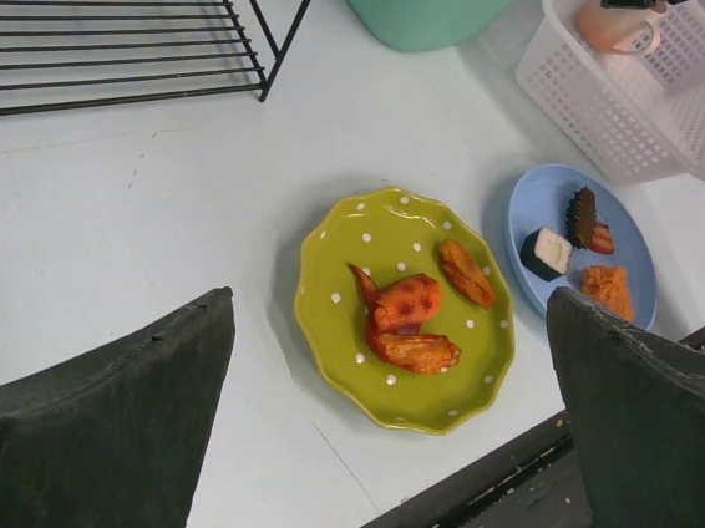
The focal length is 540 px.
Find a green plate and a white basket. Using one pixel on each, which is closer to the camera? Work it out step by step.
Green plate: at (381, 232), depth ≈ 44.7 cm
White basket: at (617, 97), depth ≈ 53.9 cm
Depths: 44.7 < 53.9
Closer: green plate
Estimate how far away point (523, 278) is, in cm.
48.7
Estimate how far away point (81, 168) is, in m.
0.360
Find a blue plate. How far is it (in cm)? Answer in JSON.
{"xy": [543, 191], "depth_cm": 56.6}
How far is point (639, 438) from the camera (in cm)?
9.2
